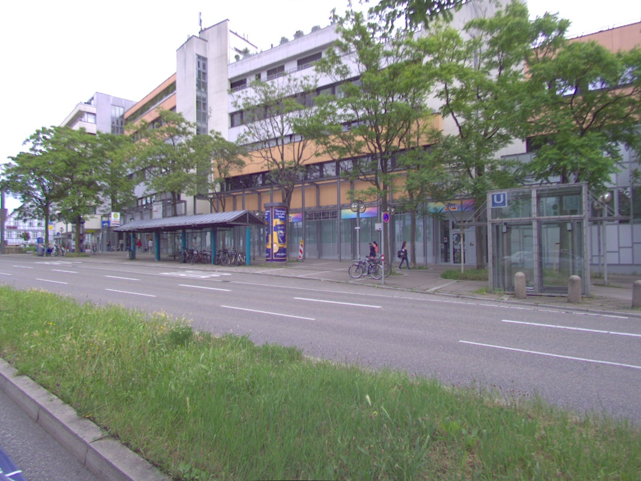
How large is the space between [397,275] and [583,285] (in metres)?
10.0

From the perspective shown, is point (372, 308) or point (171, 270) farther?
point (171, 270)

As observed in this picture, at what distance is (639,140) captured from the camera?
16676 mm

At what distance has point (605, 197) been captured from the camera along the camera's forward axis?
16.5 metres

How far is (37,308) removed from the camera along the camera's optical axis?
271 inches

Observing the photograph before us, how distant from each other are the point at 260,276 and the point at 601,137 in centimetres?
1603

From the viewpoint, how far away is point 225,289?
1576 centimetres

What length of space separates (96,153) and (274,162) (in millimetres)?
19736

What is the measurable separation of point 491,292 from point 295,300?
6.80 metres

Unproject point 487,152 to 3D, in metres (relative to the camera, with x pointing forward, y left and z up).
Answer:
(22.38, -9.07, 4.65)

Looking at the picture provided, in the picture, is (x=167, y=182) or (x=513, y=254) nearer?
(x=513, y=254)

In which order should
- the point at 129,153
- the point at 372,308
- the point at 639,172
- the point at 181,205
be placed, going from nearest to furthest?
1. the point at 372,308
2. the point at 639,172
3. the point at 129,153
4. the point at 181,205

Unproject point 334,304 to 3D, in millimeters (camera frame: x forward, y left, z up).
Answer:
(11636, -386, -1801)

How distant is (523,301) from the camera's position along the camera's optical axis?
12821mm

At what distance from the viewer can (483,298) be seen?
1336 cm

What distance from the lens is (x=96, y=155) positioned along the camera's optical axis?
131 ft

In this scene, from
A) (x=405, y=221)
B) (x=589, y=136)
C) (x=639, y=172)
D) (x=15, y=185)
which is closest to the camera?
(x=589, y=136)

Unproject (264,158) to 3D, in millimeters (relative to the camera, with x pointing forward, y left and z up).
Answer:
(31143, 4422, 6220)

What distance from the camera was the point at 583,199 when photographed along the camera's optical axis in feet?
49.0

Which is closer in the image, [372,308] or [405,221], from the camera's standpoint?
[372,308]

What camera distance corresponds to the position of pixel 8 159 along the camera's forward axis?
1507 inches

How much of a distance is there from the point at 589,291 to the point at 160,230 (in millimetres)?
30951

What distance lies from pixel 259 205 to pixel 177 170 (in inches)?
333
